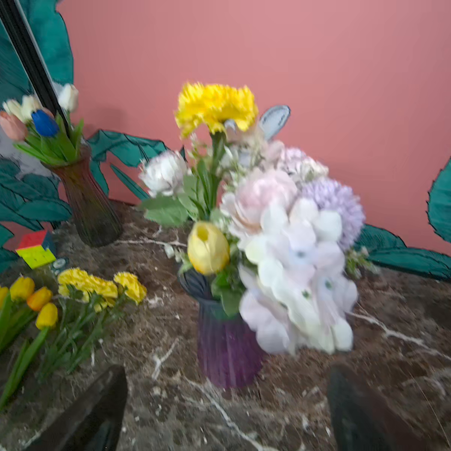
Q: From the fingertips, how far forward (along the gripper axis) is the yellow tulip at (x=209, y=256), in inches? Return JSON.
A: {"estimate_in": 4}
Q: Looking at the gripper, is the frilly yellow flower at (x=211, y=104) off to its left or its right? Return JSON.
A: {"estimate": "left"}
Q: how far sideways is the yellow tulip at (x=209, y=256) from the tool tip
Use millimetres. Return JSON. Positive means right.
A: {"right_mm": -12}
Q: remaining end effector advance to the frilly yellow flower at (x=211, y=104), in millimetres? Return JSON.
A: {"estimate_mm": 156}
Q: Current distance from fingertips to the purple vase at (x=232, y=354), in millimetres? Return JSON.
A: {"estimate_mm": 254}
